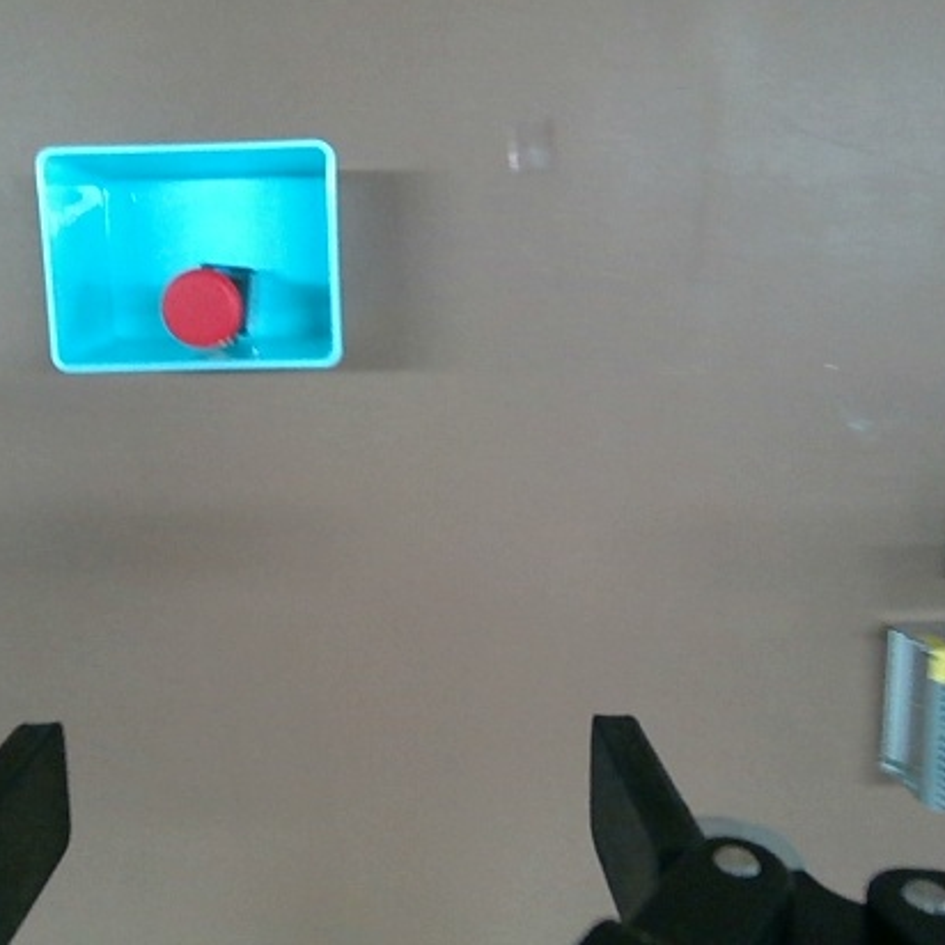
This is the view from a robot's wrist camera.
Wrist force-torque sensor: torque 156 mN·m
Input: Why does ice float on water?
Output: Ice floats because it is less dense than liquid water.
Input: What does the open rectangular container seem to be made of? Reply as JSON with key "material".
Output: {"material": "plastic"}
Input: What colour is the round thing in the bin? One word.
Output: Red
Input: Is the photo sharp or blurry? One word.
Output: Blurry
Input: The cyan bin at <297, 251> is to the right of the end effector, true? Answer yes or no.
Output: No.
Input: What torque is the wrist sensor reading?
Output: It reads 156 mN·m.
